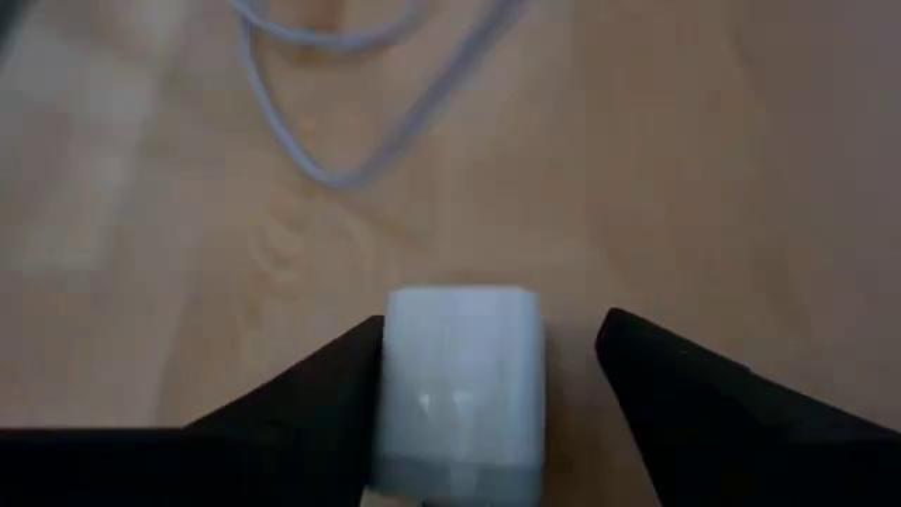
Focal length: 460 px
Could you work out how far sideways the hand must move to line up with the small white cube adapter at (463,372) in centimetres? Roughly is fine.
1 cm left

